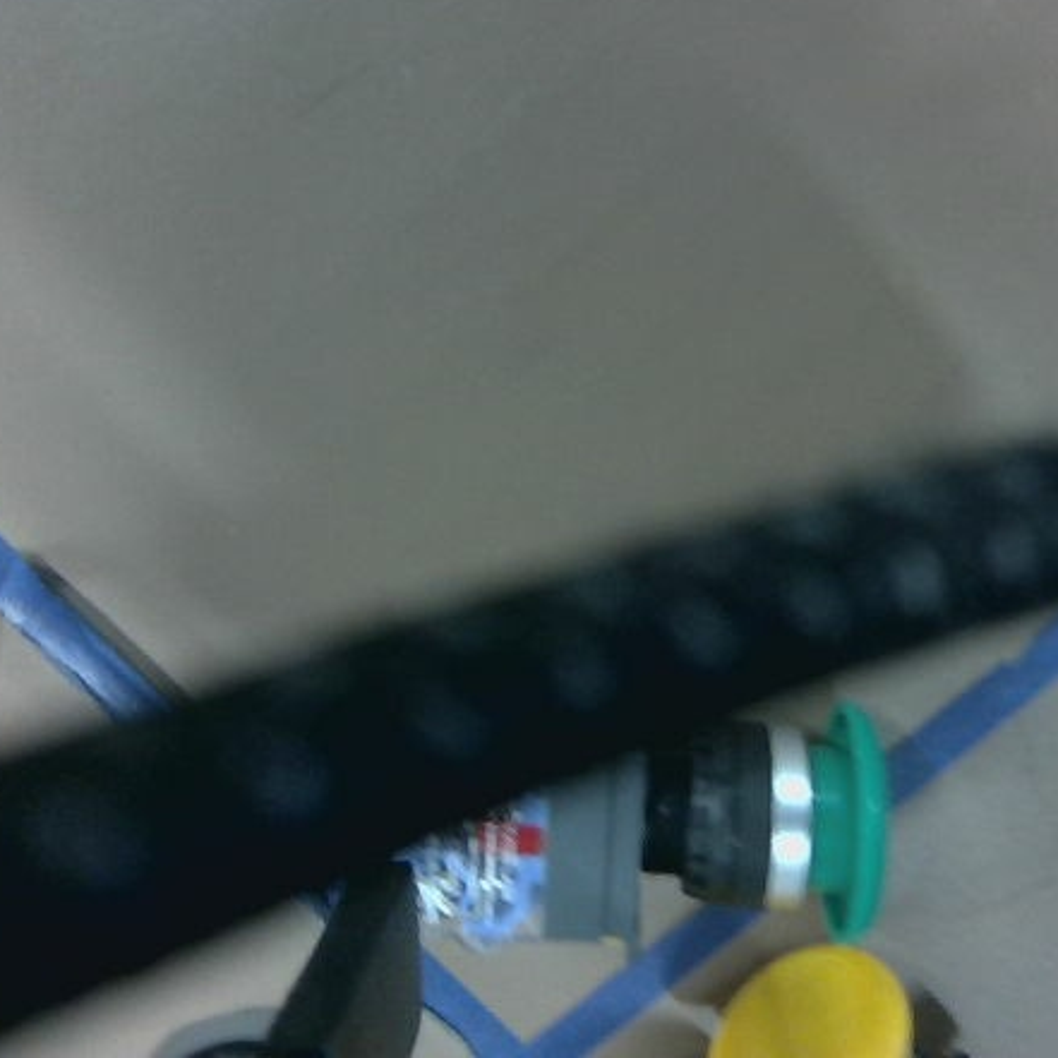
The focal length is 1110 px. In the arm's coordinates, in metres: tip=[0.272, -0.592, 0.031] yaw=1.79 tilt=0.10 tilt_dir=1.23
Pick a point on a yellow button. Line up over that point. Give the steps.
Yellow button: at (828, 999)
Spot straight below the gripper: (727, 818)
Gap right in the picture: about 0.021 m
Gap up in the picture: about -0.047 m
Picture right, in the arm's axes = (cos(yaw), sin(yaw)) = (cos(1.79), sin(1.79)) = (-0.217, 0.976)
Picture up, in the arm's axes = (-sin(yaw), cos(yaw)) = (-0.976, -0.217)
Move = gap right * picture right + gap up * picture up = 0.021 * (-0.217, 0.976) + (-0.047) * (-0.976, -0.217) = (0.041, 0.031) m
Target = tip + move = (0.272, -0.592) + (0.041, 0.031) = (0.313, -0.561) m
Length of the move = sqrt(0.041^2 + 0.031^2) = 0.051 m
Already lined up (within 0.02 m)? 0.051 >= 0.02, so no
